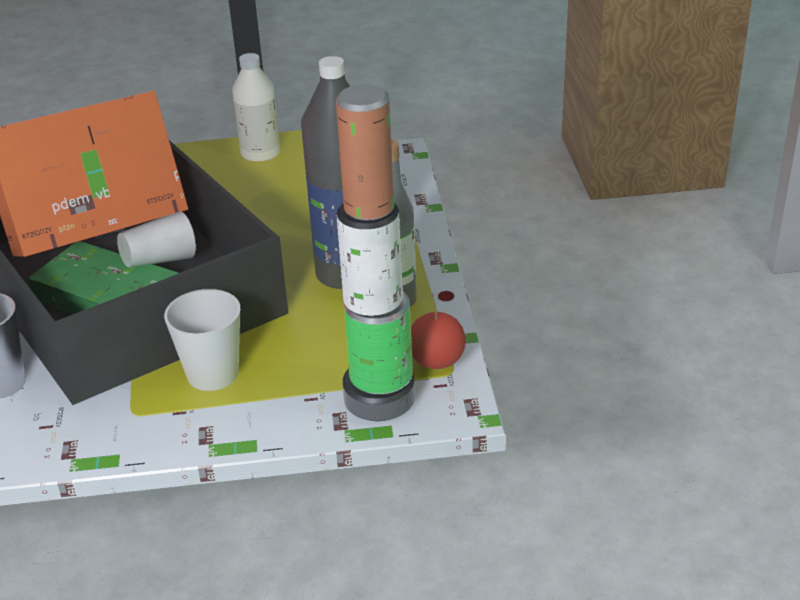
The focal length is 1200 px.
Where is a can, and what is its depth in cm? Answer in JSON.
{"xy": [365, 151], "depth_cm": 119.7}
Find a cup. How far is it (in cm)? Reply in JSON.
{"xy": [157, 241], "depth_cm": 158.5}
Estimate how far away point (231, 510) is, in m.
2.26
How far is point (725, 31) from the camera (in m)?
2.84
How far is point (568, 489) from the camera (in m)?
2.27
